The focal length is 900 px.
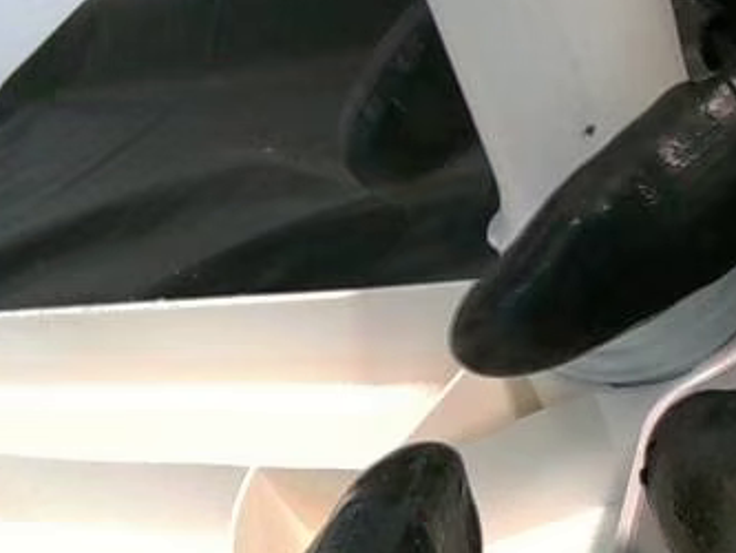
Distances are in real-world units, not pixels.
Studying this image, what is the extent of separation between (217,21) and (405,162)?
12.14 inches

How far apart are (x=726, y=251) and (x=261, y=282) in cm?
19.0

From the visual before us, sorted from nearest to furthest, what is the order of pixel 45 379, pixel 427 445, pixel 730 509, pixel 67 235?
pixel 730 509
pixel 427 445
pixel 45 379
pixel 67 235

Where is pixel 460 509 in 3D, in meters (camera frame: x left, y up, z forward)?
(-0.009, -0.023, 0.087)

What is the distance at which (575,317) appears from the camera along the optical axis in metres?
0.128

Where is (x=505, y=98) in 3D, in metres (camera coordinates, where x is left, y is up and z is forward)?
(-0.021, 0.027, 0.138)

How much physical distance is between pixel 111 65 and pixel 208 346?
0.309 meters

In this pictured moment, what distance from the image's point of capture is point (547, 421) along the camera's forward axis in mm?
152

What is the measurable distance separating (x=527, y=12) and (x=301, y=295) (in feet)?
0.373

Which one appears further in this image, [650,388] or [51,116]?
[51,116]

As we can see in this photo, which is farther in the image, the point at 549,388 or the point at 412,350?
the point at 412,350

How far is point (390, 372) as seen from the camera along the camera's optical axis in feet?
0.746

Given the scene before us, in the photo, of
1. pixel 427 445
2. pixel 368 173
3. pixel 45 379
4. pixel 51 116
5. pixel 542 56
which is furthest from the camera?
pixel 51 116

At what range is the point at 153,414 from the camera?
0.269m

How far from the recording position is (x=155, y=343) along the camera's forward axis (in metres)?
0.262

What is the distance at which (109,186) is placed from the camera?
0.414 metres

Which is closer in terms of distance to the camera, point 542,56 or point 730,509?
point 730,509

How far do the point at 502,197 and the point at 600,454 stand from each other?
49 mm

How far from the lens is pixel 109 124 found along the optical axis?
0.469 m

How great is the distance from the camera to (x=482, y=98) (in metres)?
0.141

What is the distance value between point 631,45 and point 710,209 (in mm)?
28

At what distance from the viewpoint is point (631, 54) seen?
130 mm

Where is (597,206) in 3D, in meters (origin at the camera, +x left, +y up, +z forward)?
(-0.032, 0.010, 0.123)
